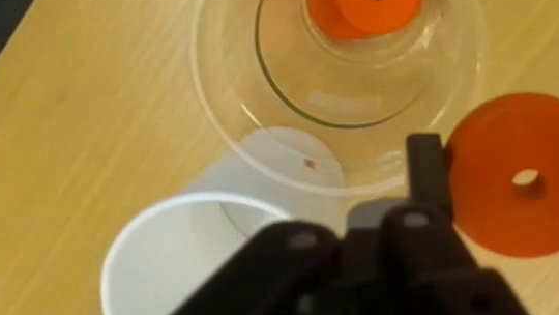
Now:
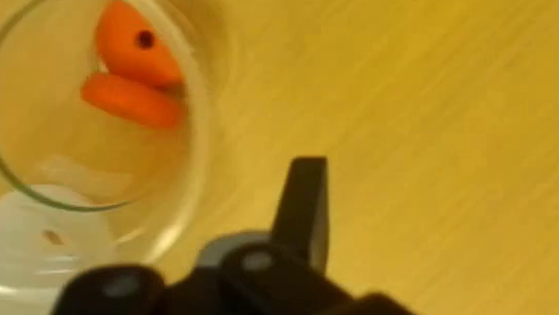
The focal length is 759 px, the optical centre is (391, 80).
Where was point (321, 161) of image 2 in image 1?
on the gripper
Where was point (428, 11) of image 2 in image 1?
out of view
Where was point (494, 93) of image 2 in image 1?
out of view
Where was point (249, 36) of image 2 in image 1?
out of view
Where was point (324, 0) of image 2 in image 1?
out of view
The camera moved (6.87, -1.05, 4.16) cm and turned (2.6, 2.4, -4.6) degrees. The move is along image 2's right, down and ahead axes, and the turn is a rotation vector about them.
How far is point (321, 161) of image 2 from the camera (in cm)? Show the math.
In image 1: it moves with the camera, so can't triangulate
Estimated depth ≈ 14.8 cm
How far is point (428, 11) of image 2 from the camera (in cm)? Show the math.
In image 1: out of view, so can't triangulate
Estimated depth ≈ 29.4 cm
